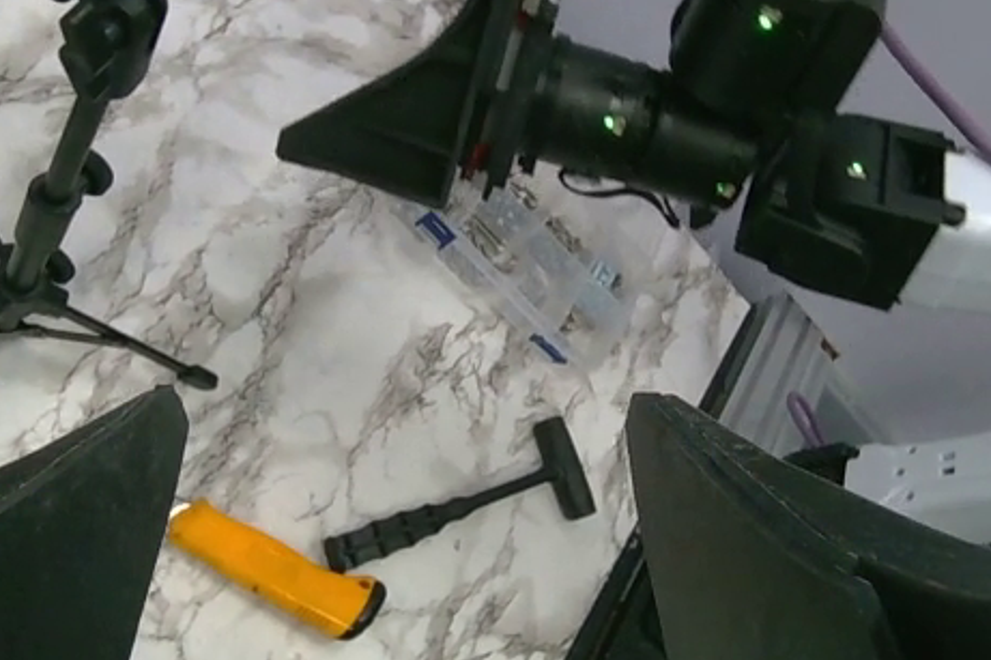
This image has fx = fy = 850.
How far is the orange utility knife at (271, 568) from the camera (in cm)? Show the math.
Actual size ≈ 2.9 cm
Edges: (260, 595), (283, 544)
Size in pixels = sqrt((283 - 260)^2 + (595 - 544)^2) = 56 px
Distance = focal length * actual size / size in pixels = 850 * 2.9 / 56 = 44.0 cm
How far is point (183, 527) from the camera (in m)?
0.439
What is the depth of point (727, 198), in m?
0.380
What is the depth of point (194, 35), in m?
0.575
